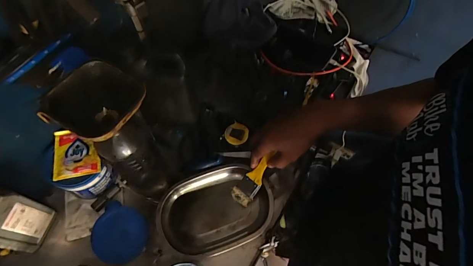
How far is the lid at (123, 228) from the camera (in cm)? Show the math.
Edge pixels: (116, 200), (116, 265)
Actual size ~ 12.5 cm
Size in the image = 265 - 200 = 65 px
Focal length ~ 290 px
Depth = focal length * actual size / size in the image = 290 * 12.5 / 65 = 55.8 cm
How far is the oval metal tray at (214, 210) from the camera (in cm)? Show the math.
Edge pixels: (161, 233), (270, 189)
Actual size ~ 23.4 cm
Size in the image = sqrt((270 - 161)**2 + (233 - 189)**2) = 118 px
Depth = focal length * actual size / size in the image = 290 * 23.4 / 118 = 57.5 cm
